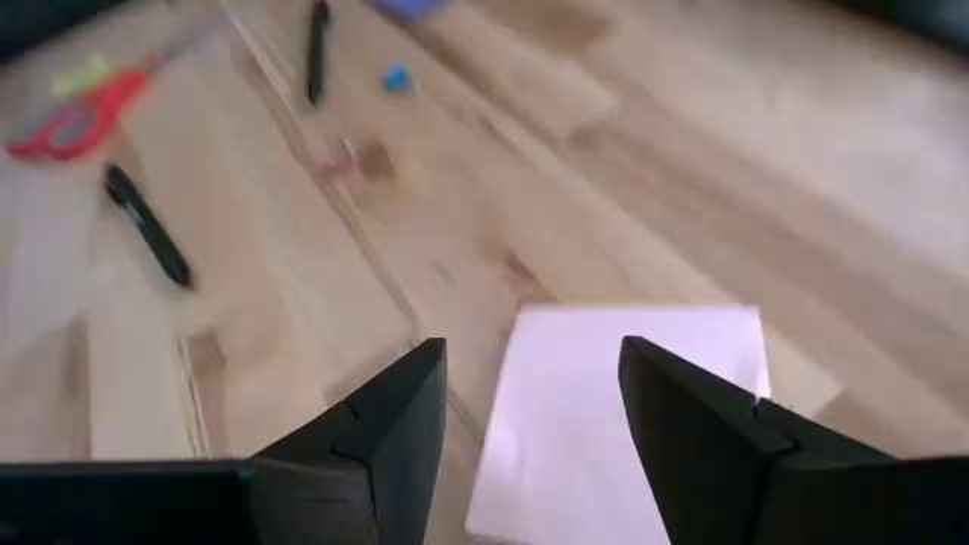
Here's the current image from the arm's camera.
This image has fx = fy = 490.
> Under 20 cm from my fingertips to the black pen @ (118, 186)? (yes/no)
No.
